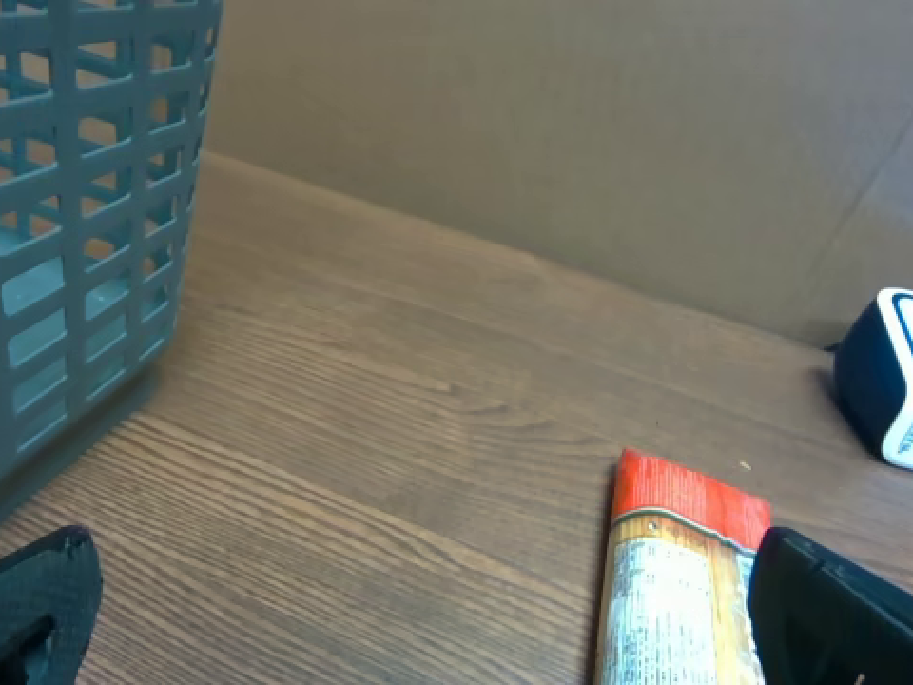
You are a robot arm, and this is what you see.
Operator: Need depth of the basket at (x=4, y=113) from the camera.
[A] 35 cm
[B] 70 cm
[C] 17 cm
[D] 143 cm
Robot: [C] 17 cm
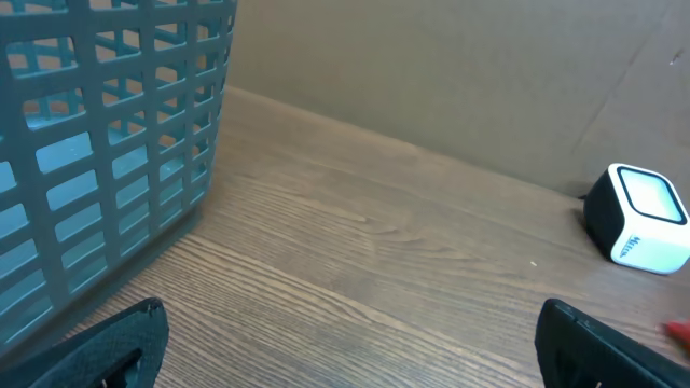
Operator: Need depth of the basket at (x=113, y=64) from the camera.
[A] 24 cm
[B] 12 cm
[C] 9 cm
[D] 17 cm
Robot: [D] 17 cm
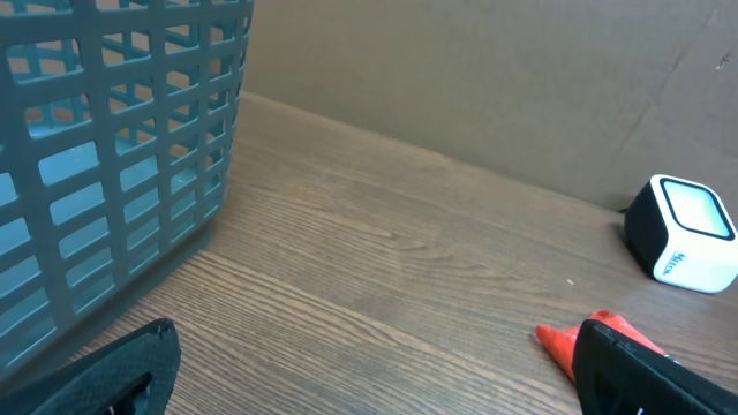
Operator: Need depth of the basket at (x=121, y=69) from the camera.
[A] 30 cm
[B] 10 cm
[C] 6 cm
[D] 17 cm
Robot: [D] 17 cm
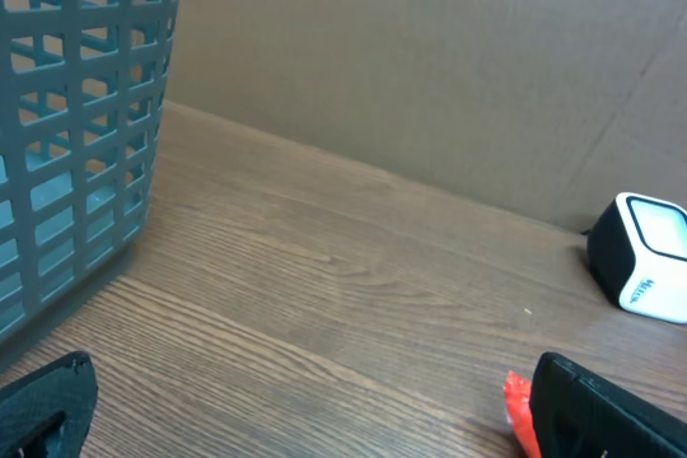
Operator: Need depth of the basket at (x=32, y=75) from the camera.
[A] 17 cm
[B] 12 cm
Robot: [A] 17 cm
